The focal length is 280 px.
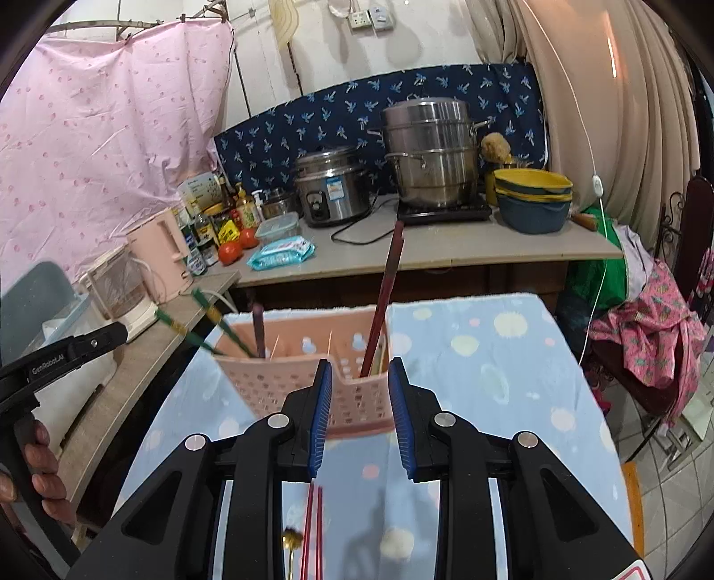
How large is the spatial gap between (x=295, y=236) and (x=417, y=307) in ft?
1.714

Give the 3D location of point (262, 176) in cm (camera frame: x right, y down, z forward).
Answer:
(-45.6, -58.3, 116.4)

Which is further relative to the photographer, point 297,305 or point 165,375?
point 297,305

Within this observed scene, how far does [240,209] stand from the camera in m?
1.028

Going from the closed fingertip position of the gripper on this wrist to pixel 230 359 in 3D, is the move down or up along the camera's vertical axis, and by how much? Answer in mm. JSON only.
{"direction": "down", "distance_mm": 23}

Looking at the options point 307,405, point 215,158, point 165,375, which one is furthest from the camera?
point 215,158

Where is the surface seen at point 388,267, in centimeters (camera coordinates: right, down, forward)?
(2.9, -3.2, 26.6)

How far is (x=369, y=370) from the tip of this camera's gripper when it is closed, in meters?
0.173

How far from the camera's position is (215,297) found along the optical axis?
2.063ft

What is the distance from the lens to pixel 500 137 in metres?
0.691

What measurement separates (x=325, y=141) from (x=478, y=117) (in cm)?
62.6

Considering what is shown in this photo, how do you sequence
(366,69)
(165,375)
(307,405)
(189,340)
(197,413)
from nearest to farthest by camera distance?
(307,405), (189,340), (197,413), (165,375), (366,69)

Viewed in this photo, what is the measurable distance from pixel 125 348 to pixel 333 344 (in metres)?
0.599

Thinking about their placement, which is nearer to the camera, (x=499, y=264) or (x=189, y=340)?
(x=189, y=340)

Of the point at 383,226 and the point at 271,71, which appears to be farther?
the point at 271,71

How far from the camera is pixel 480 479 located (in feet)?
0.171

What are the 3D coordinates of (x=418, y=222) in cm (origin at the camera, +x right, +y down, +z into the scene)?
(17.4, -22.5, 77.1)

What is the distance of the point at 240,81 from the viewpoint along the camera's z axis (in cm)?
94.2

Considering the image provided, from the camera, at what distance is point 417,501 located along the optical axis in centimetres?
22.7

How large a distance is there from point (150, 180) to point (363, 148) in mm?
860

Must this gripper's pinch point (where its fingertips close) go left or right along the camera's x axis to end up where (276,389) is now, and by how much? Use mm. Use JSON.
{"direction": "left", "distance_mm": 87}

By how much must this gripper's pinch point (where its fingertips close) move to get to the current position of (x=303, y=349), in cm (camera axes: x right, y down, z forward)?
(-6.6, 2.2, 18.9)

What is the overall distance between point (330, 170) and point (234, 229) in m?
0.452

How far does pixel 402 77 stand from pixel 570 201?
0.750 m

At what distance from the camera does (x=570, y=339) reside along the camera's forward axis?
31.88 inches

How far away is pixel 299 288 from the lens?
0.836 meters

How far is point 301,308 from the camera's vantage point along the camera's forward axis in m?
0.882
